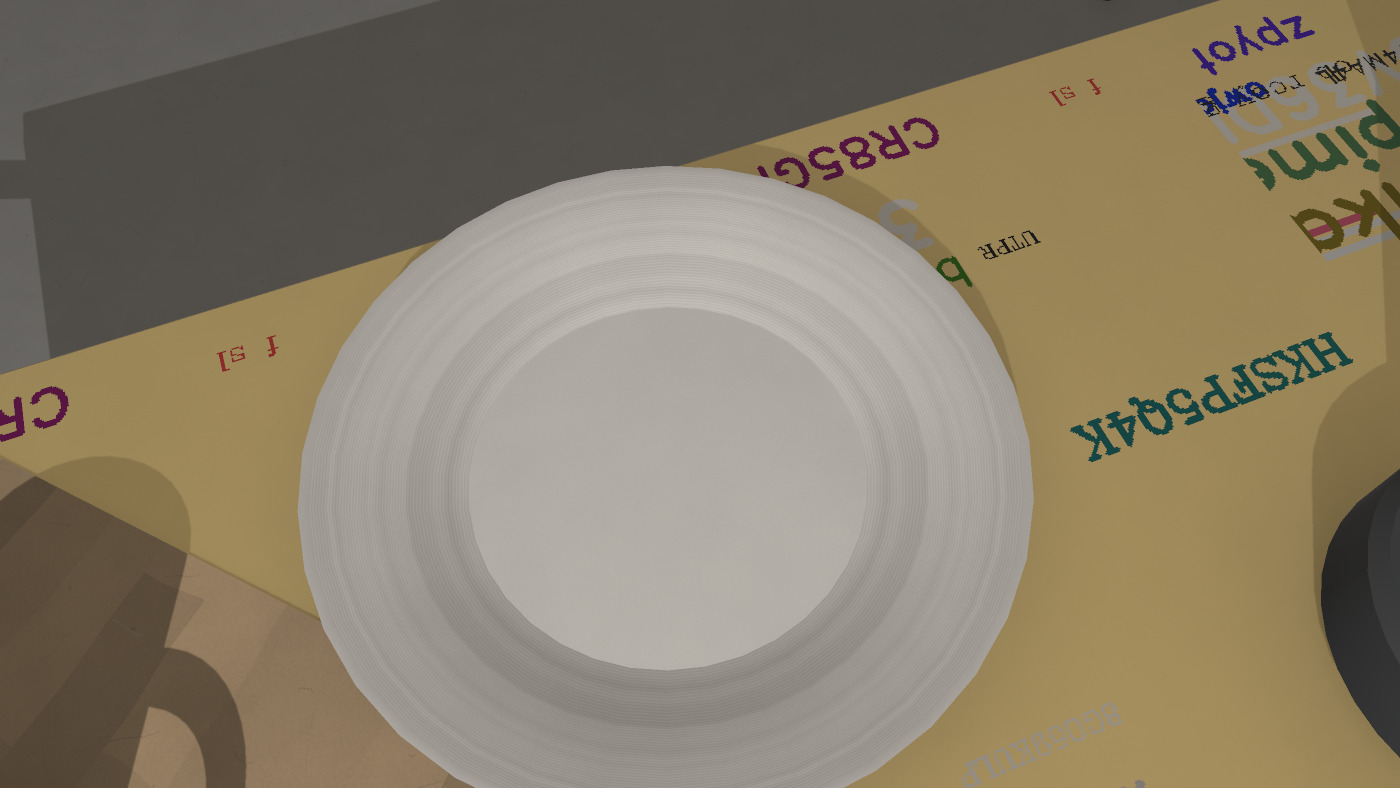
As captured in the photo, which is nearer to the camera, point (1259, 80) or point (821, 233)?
point (821, 233)

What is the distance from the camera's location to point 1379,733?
0.311 metres

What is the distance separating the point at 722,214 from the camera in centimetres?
38.7

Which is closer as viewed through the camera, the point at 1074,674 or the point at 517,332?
the point at 1074,674

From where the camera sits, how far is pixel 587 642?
1.071 ft

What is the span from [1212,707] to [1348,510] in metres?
0.083

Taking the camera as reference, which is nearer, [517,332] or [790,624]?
[790,624]

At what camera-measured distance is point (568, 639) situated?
1.072 feet

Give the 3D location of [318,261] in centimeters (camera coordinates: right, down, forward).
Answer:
(-49.4, -17.2, 144.4)

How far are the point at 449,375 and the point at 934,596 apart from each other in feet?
0.552

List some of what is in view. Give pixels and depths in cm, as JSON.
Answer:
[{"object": "plate", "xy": [665, 490], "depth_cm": 35.0}]

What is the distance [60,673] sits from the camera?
32.6 cm

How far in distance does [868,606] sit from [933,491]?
0.137 ft

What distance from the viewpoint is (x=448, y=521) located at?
343 millimetres

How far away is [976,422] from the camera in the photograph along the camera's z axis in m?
0.345

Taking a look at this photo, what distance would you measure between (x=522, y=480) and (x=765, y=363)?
8.9cm

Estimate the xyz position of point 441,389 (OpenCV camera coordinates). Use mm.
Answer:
(-84, -1, 362)

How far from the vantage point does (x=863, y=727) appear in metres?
0.299
